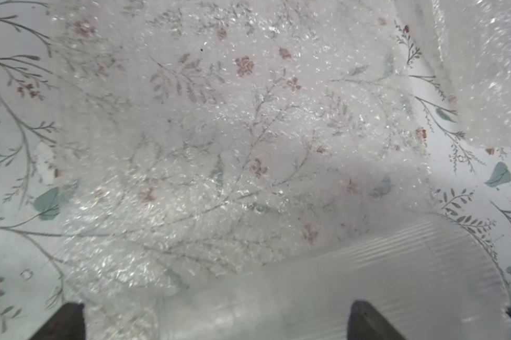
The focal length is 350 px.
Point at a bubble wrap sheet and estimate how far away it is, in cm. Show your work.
Pixel: (240, 106)
Edge pixels: (74, 185), (425, 180)
Span in pixels = sqrt((425 - 74)**2 + (185 - 180)**2) = 351 px
Real span ~ 27.9 cm
Distance = focal length * real span / span in pixels = 350 * 27.9 / 351 = 27.8 cm
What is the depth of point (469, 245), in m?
0.283
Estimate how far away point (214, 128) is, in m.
0.268
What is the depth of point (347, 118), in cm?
29.5
